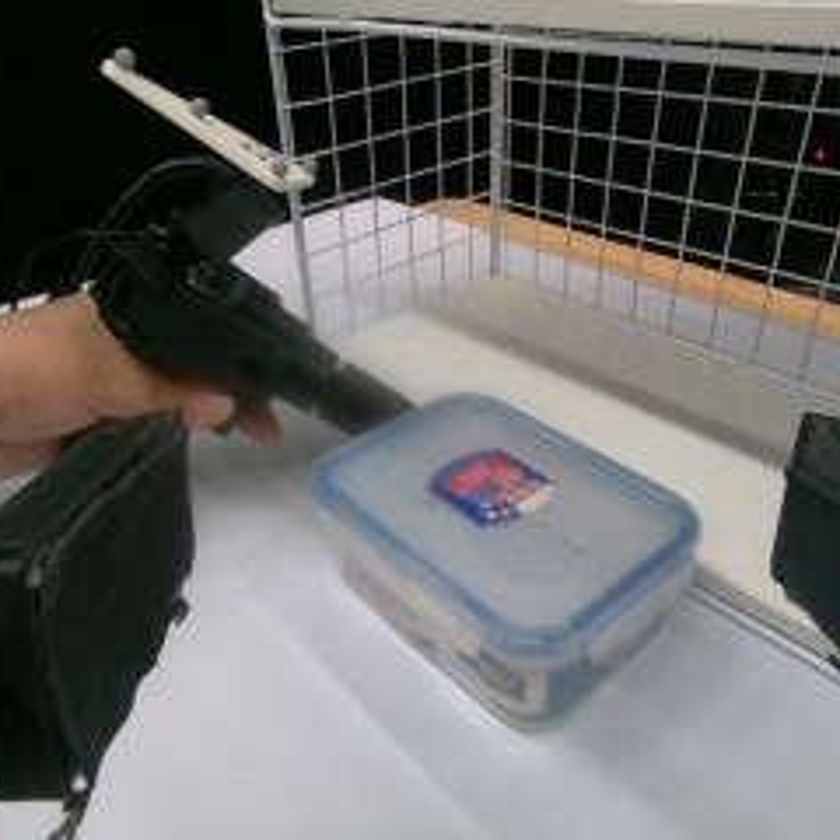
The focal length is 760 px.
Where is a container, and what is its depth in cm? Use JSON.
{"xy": [509, 540], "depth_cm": 24.5}
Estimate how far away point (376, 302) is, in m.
0.532
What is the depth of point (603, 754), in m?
0.237
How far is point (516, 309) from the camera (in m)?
0.476
